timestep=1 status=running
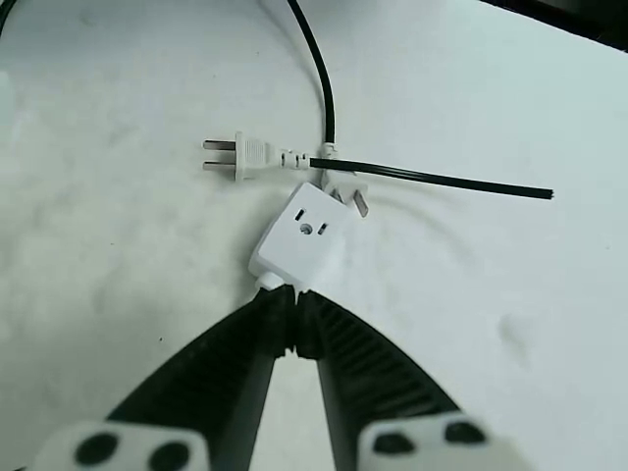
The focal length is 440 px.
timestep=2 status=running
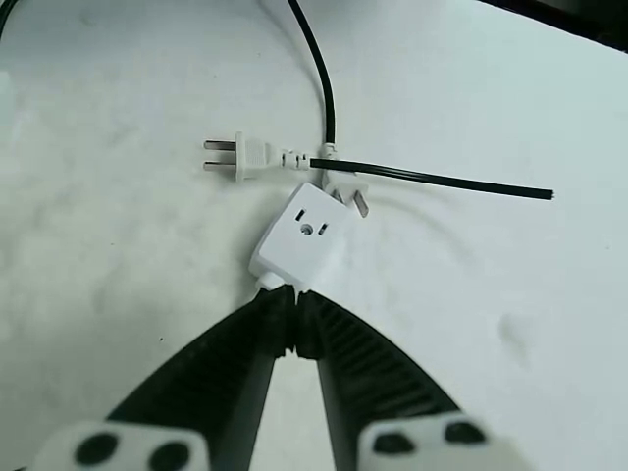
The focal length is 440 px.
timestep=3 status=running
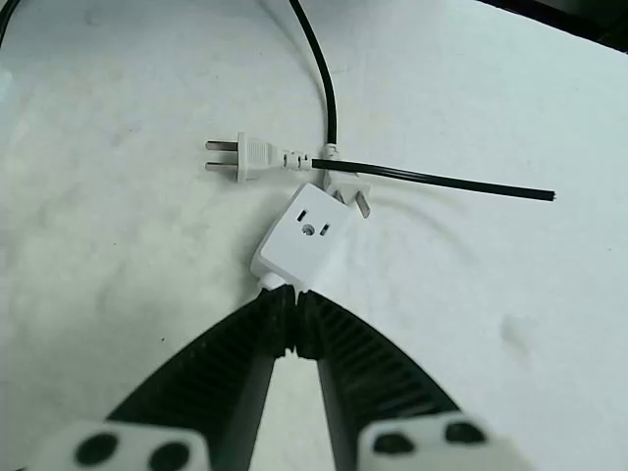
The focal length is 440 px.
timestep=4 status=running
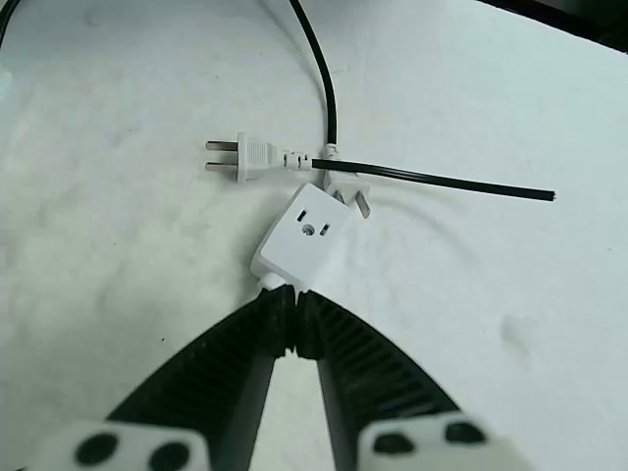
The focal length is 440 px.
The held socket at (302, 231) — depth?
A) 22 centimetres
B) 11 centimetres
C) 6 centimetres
A
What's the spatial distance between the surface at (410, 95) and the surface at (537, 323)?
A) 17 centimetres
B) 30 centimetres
A
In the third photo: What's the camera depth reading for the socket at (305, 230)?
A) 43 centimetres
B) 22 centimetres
B
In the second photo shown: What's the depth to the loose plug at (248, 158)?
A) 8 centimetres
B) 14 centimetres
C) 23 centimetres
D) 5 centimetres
C
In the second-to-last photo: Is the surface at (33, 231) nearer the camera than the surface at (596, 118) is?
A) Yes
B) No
A
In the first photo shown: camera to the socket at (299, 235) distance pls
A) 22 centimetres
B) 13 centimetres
A
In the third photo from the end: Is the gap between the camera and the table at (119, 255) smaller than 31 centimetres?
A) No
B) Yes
B
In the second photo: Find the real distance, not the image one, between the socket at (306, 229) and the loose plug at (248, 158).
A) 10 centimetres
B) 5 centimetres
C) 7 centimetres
B
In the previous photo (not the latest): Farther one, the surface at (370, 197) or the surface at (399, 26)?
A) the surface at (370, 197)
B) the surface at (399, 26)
B
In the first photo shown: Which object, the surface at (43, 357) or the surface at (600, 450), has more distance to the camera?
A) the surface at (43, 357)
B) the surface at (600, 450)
B
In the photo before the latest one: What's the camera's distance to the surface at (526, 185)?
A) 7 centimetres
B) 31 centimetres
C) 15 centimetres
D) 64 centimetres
B
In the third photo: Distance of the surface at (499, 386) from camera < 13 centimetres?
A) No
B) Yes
A
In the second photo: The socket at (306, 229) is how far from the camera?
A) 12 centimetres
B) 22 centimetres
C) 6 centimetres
B
